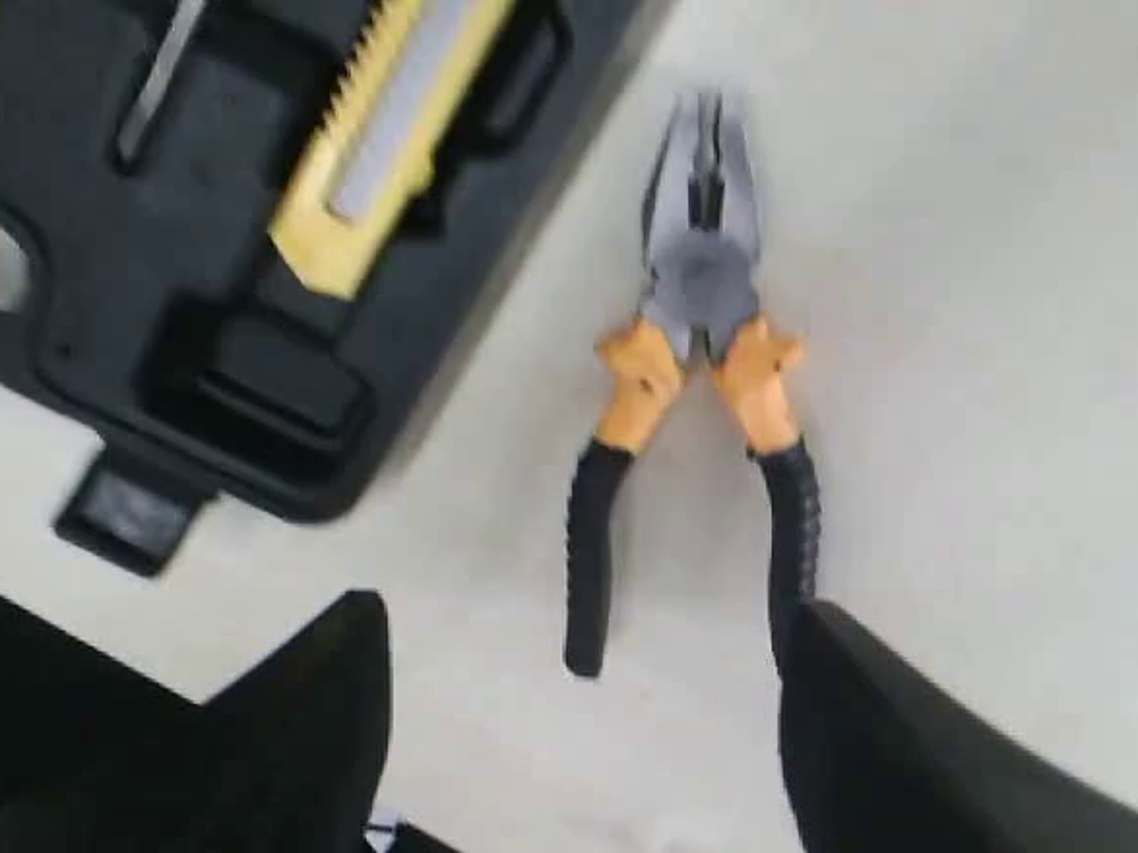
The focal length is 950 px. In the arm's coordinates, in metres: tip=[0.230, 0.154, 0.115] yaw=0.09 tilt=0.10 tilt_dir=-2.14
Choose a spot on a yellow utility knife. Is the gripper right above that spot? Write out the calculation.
Yellow utility knife: at (421, 49)
Spot straight below the gripper: (594, 350)
Error right in the picture ≈ -0.038 m
Error up in the picture ≈ 0.068 m
Picture right, in the arm's axes = (cos(yaw), sin(yaw)) = (cos(0.09), sin(0.09)) = (0.996, 0.090)
Picture up, in the arm's axes = (-sin(yaw), cos(yaw)) = (-0.090, 0.996)
Move = error right × picture right + error up × picture up = -0.038 × (0.996, 0.090) + 0.068 × (-0.090, 0.996) = (-0.044, 0.064) m
Target = tip + move = (0.230, 0.154) + (-0.044, 0.064) = (0.186, 0.218) m
Length of the move = √((-0.044)² + 0.064²) = 0.078 m
Lined up (within 0.02 m)? 0.078 ≥ 0.02, so no
